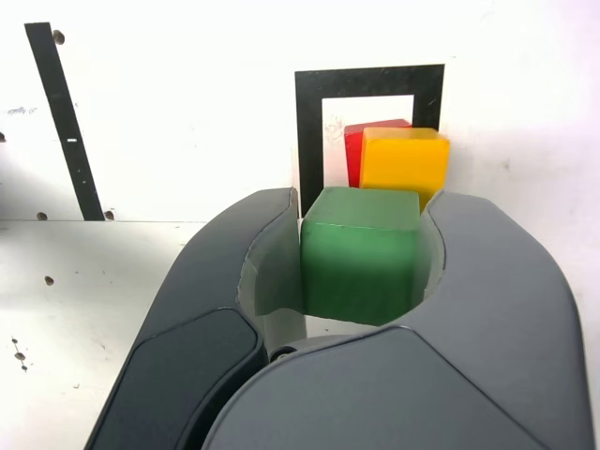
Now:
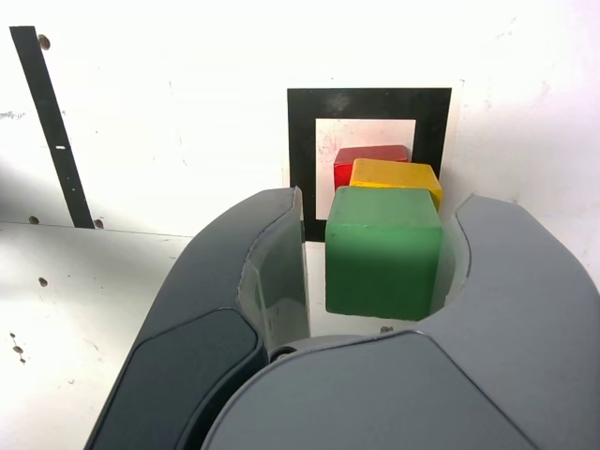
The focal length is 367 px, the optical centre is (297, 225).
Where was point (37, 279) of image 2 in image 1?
[42, 278]
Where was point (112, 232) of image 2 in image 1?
[123, 223]
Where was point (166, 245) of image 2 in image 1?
[177, 232]
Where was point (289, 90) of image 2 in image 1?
[296, 73]
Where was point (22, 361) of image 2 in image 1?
[24, 368]
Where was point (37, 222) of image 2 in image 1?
[45, 218]
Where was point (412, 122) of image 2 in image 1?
[411, 97]
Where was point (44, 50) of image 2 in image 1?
[58, 44]
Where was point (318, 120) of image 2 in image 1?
[324, 100]
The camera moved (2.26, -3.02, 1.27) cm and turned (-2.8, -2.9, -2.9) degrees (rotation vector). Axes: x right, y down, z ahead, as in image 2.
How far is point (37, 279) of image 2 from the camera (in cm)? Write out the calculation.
Match in image 1: (42, 278)
Lens distortion: small
Without the rotation = (42, 278) rotated by (2.8, 2.9, 2.9) degrees = (68, 246)
Parallax in y = 246 - 279 = -33 px
Pixels from centre = 246 - 225 = 21 px
Depth = (focal length · move down - pixels from centre · move ahead) / parallax = (367 · (-3.02) - 21 · 1.27) / (-33) = (-1108.34 - 26.67) / (-33) = -1135.01 / (-33) = 34.4 cm
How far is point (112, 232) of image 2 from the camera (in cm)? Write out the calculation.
Match in image 1: (123, 223)
Lens distortion: small
Without the rotation = (123, 223) rotated by (2.8, 2.9, 2.9) degrees = (146, 197)
Parallax in y = 197 - 232 = -35 px
Pixels from centre = 197 - 225 = -28 px
Depth = (focal length · move down - pixels from centre · move ahead) / parallax = (367 · (-3.02) - (-28) · 1.27) / (-35) = (-1108.34 - (-35.56)) / (-35) = -1072.78 / (-35) = 30.7 cm
